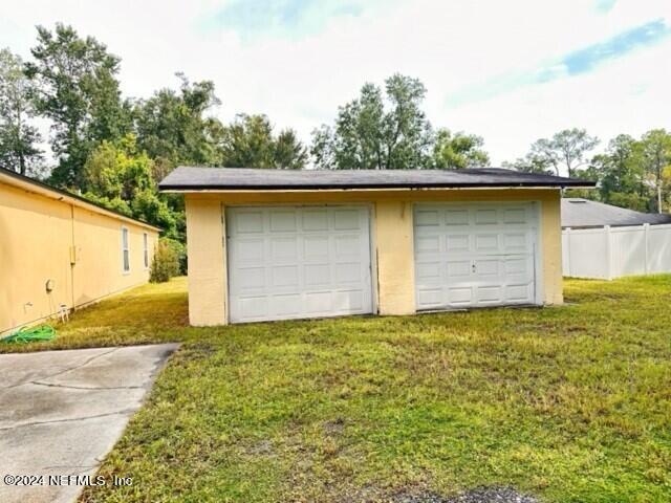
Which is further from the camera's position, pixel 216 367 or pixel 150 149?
pixel 150 149

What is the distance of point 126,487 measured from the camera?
2.69 metres

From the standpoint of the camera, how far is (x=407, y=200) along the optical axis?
8820 mm

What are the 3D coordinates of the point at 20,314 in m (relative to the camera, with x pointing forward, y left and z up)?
(7.88, 5.64, -1.14)

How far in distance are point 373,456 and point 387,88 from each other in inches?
1550

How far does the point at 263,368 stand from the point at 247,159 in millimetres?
30543

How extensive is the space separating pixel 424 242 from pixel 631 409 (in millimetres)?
5597

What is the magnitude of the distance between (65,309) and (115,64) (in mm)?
30764

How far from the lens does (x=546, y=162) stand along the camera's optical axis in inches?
2245

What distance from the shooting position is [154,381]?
4777mm

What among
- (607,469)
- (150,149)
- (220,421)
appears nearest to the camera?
(607,469)

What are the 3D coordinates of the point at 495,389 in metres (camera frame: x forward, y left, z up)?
(4.24, -1.54, -1.33)

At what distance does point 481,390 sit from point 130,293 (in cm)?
1292

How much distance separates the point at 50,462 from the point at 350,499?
6.86 feet

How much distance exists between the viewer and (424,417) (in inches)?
142

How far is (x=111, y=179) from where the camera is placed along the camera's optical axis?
76.6 feet

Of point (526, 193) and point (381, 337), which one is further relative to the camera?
point (526, 193)

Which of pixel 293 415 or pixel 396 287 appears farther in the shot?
pixel 396 287

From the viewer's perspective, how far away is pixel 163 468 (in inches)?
114

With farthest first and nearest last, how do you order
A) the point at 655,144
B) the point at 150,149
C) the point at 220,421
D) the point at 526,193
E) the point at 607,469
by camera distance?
1. the point at 655,144
2. the point at 150,149
3. the point at 526,193
4. the point at 220,421
5. the point at 607,469

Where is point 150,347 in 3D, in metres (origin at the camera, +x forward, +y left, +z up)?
(6.48, 2.72, -1.41)

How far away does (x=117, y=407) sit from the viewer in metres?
4.07

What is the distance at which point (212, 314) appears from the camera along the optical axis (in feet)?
26.3
